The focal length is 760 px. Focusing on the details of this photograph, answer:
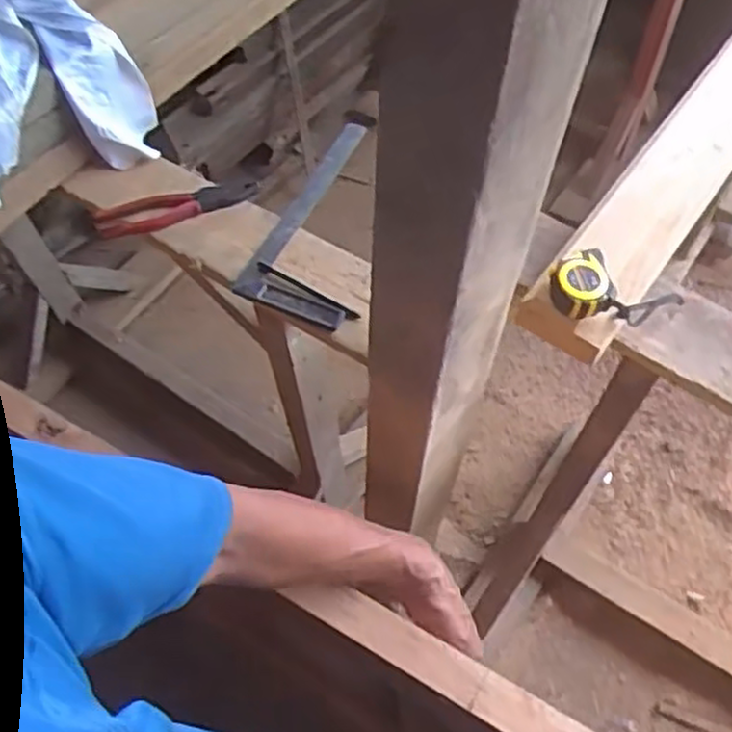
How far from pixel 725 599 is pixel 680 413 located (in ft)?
1.406

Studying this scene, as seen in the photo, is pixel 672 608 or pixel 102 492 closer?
pixel 102 492

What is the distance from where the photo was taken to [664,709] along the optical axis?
1.308 meters

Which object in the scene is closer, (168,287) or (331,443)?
(331,443)

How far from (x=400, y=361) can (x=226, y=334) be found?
1075mm

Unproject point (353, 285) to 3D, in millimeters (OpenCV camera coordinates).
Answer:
(-13, -88, 825)

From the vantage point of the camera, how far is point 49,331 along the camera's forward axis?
62.53 inches

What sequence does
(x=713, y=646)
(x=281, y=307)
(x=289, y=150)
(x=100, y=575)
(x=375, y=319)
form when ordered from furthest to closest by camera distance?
1. (x=289, y=150)
2. (x=713, y=646)
3. (x=281, y=307)
4. (x=375, y=319)
5. (x=100, y=575)

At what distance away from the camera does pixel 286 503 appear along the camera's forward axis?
557mm

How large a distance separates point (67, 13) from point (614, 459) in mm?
1294

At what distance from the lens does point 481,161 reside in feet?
1.409

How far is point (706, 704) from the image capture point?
52.21 inches

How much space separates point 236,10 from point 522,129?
631 millimetres

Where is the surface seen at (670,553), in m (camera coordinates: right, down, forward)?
(0.588, 0.361, 1.461)

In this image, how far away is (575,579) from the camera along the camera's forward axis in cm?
139.9

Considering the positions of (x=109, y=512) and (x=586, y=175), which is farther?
(x=586, y=175)

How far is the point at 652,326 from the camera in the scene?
896mm

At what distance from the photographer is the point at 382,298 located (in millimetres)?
628

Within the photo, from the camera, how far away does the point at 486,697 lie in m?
0.601

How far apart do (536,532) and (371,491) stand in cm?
47.4

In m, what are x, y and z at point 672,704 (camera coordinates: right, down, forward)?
(0.531, 0.587, 1.313)

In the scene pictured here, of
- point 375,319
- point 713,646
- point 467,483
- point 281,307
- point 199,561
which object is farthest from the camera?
point 467,483

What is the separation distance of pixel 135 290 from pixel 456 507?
84.2 cm
